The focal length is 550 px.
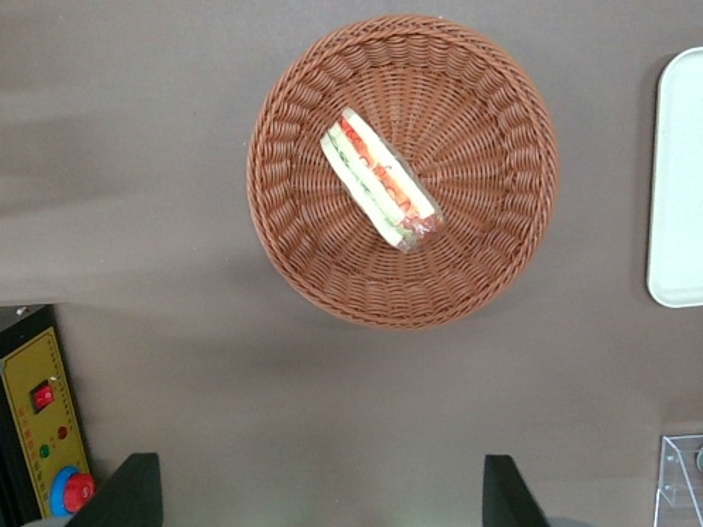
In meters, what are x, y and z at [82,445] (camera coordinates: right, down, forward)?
(-0.321, 0.219, 0.653)

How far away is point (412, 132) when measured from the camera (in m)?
0.54

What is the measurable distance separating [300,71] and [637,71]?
0.33 m

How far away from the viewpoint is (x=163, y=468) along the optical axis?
0.67 m

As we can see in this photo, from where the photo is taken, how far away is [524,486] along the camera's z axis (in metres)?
0.12

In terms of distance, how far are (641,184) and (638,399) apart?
25.2 cm

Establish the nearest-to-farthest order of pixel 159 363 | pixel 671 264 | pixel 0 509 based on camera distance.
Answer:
pixel 0 509, pixel 671 264, pixel 159 363

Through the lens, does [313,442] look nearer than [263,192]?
No

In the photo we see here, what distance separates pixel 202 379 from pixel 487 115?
1.403 ft

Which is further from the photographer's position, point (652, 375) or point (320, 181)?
point (652, 375)

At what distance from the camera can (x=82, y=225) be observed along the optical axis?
1.962ft

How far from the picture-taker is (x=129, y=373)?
64.1 centimetres

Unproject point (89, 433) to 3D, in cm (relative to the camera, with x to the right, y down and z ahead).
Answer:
(-31.7, 20.6, 66.2)

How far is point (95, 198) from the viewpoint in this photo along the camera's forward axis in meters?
0.59

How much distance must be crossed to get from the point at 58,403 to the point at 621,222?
25.37 inches

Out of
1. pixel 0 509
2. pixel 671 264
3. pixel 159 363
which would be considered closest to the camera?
pixel 0 509

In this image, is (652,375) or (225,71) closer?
(225,71)

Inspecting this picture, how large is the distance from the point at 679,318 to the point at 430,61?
0.39m

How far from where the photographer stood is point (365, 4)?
21.02 inches

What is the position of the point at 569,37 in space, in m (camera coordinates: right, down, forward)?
(0.212, -0.219, 0.534)

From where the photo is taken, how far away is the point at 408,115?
0.54m

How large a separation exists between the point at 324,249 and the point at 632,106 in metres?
0.34

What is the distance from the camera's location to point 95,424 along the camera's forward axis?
0.66 metres
